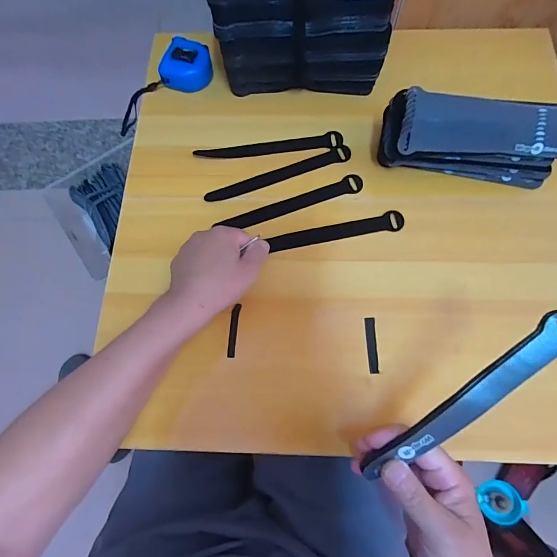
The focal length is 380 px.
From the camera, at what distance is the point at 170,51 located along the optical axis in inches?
20.91

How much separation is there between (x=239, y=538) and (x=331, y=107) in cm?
55.3

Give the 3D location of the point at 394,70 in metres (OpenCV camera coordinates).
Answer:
(0.160, -0.288, 0.522)

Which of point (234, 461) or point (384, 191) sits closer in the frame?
point (384, 191)

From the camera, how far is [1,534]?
24.6cm

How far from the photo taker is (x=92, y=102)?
2.329m

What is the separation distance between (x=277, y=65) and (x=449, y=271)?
33.6cm

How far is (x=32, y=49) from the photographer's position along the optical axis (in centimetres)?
200.8

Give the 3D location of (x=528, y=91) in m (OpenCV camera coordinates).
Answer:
(0.341, -0.256, 0.515)

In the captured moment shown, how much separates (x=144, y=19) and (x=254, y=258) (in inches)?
95.45

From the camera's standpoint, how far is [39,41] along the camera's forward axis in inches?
78.85

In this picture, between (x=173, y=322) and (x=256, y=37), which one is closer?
(x=173, y=322)

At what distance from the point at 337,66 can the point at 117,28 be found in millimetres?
2284

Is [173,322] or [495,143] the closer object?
[173,322]

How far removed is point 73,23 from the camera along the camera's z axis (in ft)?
6.733

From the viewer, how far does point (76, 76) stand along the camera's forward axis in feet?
7.265

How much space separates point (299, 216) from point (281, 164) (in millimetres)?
86

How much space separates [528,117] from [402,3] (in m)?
0.328

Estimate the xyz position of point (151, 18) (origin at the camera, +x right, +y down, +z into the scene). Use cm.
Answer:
(-73.7, -150.3, 218.2)

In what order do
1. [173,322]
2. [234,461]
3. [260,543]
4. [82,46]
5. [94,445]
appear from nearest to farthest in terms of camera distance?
[94,445] < [173,322] < [260,543] < [234,461] < [82,46]

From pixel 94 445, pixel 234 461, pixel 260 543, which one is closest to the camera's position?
pixel 94 445

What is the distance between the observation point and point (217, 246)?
0.389 metres

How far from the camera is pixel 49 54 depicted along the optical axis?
2.070 m
